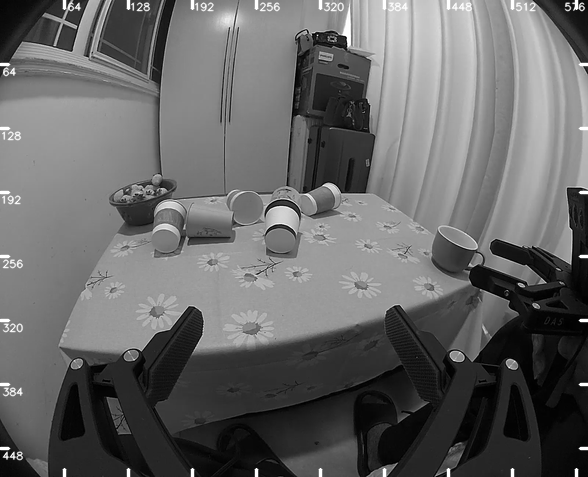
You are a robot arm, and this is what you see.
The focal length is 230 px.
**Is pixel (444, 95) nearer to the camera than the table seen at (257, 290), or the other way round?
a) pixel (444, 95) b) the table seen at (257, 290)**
b) the table seen at (257, 290)

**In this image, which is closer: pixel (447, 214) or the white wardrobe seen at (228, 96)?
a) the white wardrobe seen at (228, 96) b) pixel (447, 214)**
b) pixel (447, 214)

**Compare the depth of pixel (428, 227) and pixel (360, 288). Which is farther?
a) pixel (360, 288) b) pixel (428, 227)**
b) pixel (428, 227)

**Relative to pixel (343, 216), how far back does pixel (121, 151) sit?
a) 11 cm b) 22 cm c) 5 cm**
b) 22 cm

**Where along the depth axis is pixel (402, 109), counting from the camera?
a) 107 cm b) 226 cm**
a) 107 cm

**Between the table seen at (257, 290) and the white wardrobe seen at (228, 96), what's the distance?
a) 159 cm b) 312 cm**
a) 159 cm

